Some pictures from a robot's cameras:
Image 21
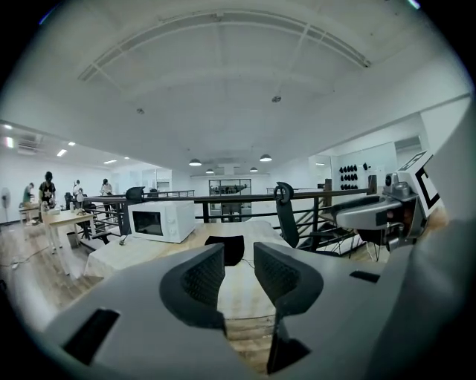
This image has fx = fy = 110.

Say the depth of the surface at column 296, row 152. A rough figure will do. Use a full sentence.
The surface at column 296, row 152 has a depth from the camera of 14 feet.
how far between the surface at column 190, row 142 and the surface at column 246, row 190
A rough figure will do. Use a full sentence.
The estimated distance from the surface at column 246, row 190 to the surface at column 190, row 142 is 15 feet.
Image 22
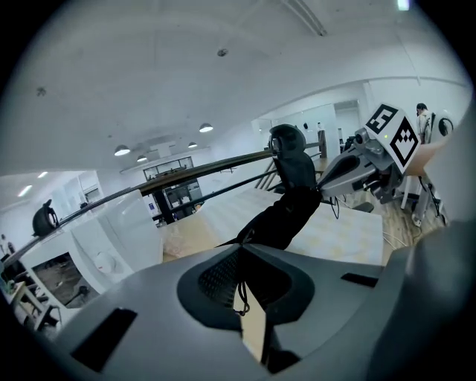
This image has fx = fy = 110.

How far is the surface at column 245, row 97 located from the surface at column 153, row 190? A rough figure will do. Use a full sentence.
The real-world distance between the surface at column 245, row 97 and the surface at column 153, row 190 is approximately 13 feet.
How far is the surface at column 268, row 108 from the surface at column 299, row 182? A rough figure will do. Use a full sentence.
The straight-line distance between the surface at column 268, row 108 and the surface at column 299, row 182 is 11 feet.
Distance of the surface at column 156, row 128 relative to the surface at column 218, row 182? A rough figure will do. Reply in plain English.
Straight-line distance, the surface at column 218, row 182 to the surface at column 156, row 128: 13 feet.
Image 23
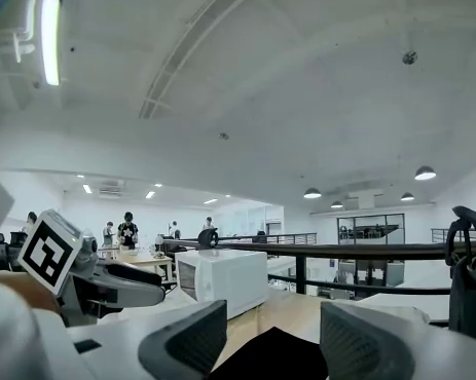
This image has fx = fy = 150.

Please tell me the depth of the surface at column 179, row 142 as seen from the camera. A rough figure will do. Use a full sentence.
In camera coordinates, the surface at column 179, row 142 has a depth of 11 feet.
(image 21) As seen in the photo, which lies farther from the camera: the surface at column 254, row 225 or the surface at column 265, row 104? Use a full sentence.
In terms of distance to the camera, between the surface at column 254, row 225 and the surface at column 265, row 104 the larger belongs to the surface at column 265, row 104.
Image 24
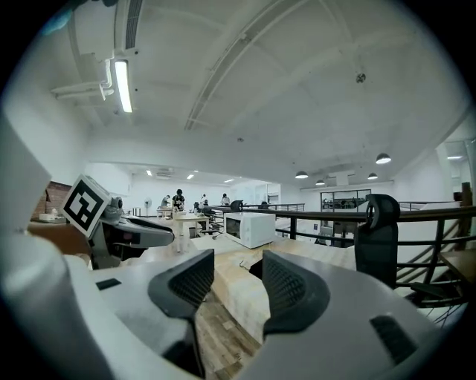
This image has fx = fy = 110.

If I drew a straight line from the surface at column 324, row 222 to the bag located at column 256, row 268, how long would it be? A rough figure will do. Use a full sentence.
A straight line from the surface at column 324, row 222 to the bag located at column 256, row 268 would be 23 feet long.
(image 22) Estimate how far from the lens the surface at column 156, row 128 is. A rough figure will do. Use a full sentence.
The distance from the camera to the surface at column 156, row 128 is 12 feet.
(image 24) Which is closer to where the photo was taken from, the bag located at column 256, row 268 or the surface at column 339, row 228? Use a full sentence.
When the bag located at column 256, row 268 and the surface at column 339, row 228 are compared by distance to the camera, the closer is the bag located at column 256, row 268.
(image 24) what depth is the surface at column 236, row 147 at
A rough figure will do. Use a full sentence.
The surface at column 236, row 147 appears at a camera distance of 12 feet.
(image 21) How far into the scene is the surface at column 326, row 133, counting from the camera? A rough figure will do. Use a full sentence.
The depth of the surface at column 326, row 133 is 9 feet.
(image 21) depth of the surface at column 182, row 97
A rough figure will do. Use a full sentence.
The surface at column 182, row 97 lies at roughly 7 feet from the camera.
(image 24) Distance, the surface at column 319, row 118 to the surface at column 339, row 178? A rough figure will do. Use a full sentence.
The actual distance between the surface at column 319, row 118 and the surface at column 339, row 178 is close to 12 feet.
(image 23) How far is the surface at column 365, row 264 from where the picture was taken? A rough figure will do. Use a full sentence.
Looking through the camera, the surface at column 365, row 264 is about 14 feet away.
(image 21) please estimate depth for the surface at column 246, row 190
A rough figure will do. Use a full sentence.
The depth of the surface at column 246, row 190 is 24 feet.
